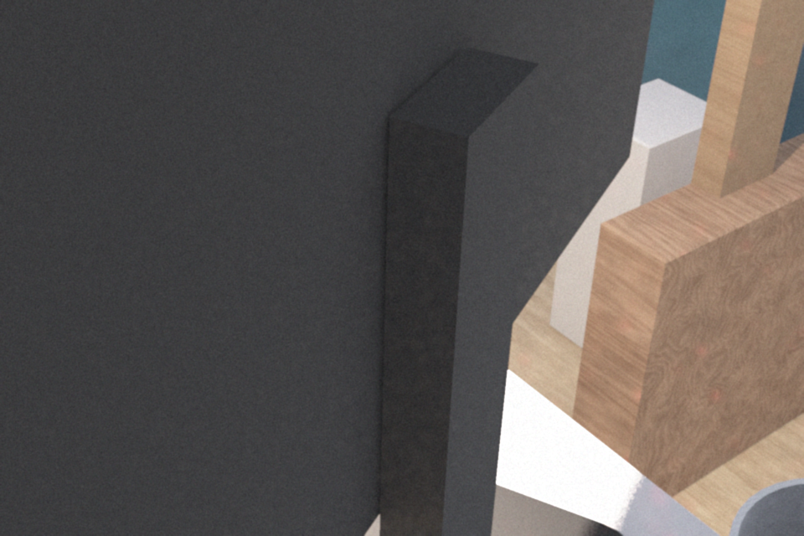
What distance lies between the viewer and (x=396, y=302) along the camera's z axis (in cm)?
37.7

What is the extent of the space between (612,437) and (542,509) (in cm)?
121.4

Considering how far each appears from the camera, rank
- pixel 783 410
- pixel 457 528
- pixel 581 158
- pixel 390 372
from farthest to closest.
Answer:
pixel 783 410 > pixel 581 158 > pixel 457 528 > pixel 390 372

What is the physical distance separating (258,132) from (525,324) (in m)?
2.025

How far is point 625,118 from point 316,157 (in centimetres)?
35.1

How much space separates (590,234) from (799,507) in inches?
64.21

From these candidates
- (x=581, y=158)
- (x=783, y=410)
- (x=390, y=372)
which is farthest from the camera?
(x=783, y=410)

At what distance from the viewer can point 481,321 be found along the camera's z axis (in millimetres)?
394

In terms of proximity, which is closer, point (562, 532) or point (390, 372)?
point (390, 372)

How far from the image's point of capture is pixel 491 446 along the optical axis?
17.86 inches

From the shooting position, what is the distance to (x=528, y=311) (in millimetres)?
2315

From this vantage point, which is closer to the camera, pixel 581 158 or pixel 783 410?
pixel 581 158

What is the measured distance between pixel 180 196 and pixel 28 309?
0.157 feet

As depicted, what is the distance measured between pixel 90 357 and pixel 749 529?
315 millimetres

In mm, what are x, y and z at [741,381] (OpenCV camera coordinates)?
(536, 179, 1867)

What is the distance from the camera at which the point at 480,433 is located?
17.07 inches

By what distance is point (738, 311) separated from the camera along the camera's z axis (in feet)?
5.725

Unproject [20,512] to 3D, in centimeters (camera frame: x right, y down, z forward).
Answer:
(-7.5, 4.8, 23.4)

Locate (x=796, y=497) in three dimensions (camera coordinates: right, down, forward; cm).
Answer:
(15.7, 9.2, 47.2)

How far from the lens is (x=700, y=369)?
1.758 meters

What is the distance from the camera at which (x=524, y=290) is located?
0.538 metres

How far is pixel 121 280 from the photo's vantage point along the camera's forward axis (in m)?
0.244

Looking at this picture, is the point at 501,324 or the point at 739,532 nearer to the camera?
the point at 501,324
